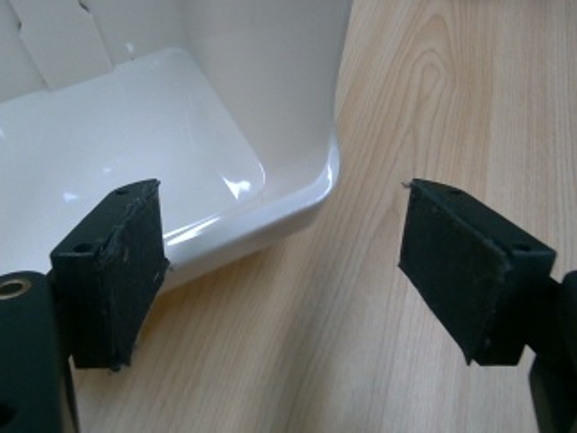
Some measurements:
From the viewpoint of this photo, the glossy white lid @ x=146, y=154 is 0.192 metres away.
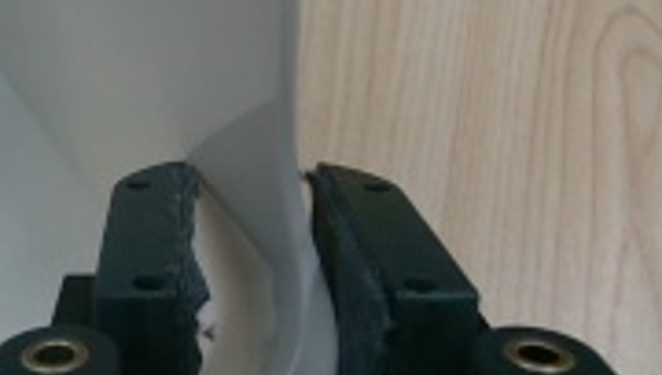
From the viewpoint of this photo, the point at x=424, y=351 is 0.082 metres away.
